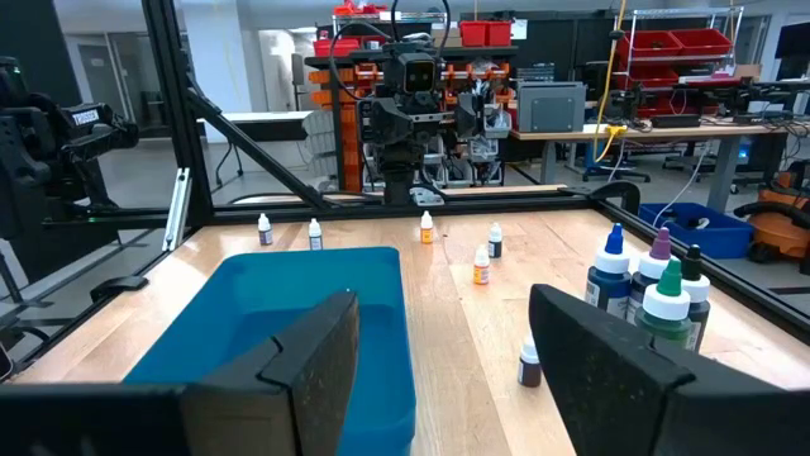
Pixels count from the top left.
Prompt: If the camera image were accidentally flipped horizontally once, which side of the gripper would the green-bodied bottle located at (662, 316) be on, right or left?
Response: left

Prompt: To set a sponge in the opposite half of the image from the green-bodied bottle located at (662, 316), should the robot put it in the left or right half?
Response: left

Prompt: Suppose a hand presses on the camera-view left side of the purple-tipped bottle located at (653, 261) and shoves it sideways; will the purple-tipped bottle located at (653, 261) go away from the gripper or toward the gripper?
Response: away from the gripper

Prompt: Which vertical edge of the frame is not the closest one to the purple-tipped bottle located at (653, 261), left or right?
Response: left

